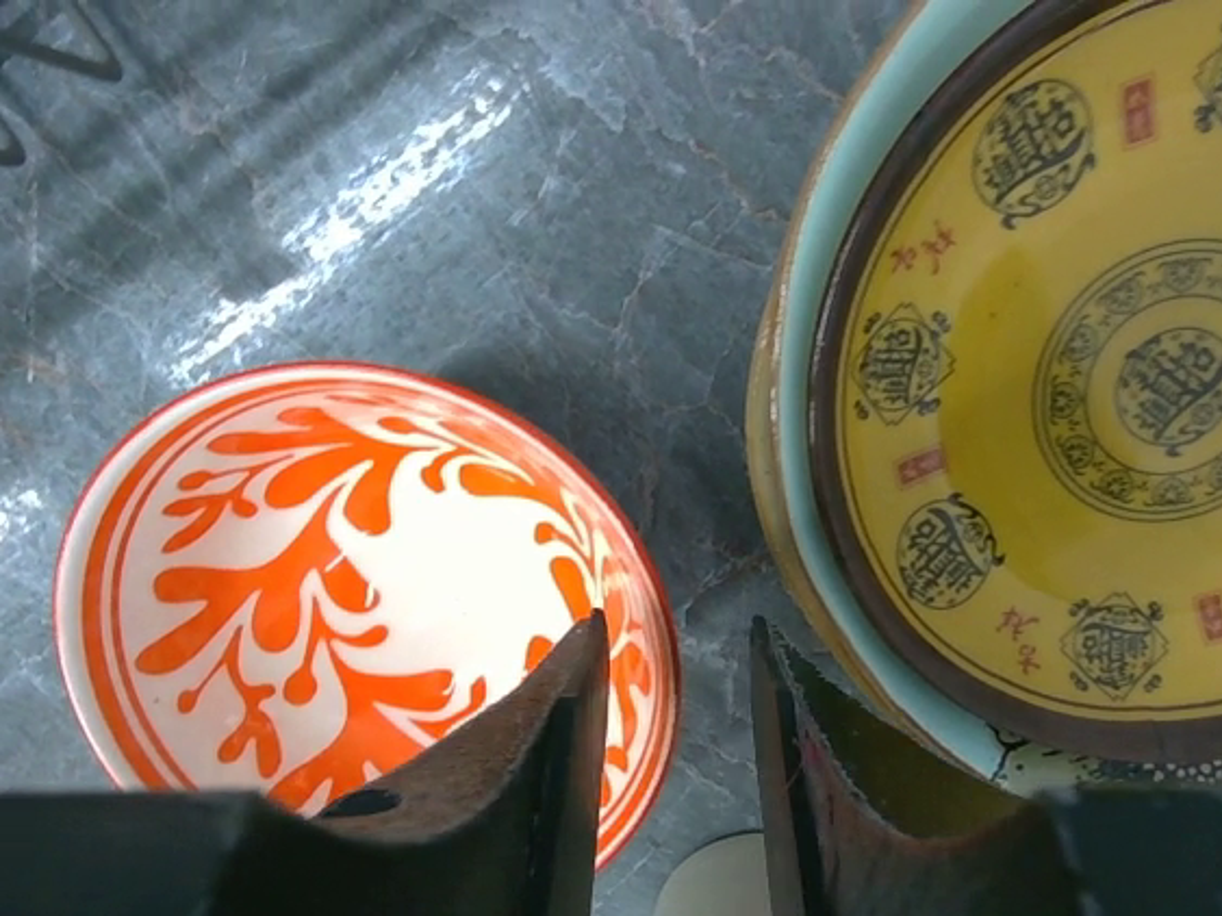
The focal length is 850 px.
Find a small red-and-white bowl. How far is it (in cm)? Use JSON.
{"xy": [348, 587], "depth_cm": 19.5}
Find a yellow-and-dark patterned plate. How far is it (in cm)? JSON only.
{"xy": [1129, 413], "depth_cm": 16.6}
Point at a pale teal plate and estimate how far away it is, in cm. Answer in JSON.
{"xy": [793, 302], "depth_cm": 15.0}
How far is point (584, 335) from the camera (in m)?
0.191
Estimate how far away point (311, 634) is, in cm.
19.4
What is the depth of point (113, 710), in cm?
16.1
